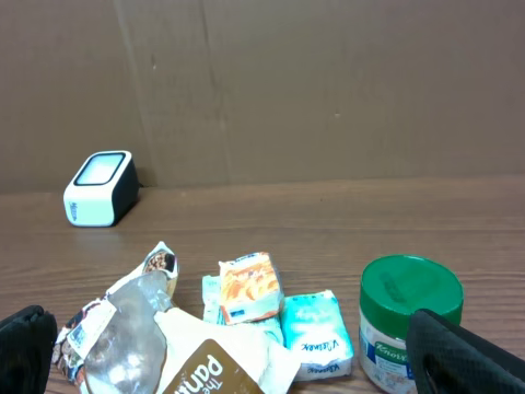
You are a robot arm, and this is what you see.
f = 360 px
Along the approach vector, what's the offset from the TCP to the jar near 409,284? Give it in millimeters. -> 125 mm
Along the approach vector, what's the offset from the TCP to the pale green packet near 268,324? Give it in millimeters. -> 151 mm
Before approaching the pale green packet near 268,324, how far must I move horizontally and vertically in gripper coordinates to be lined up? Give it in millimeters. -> right 25 mm, down 148 mm
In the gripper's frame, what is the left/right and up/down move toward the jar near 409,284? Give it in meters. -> right 0.118 m, down 0.085 m
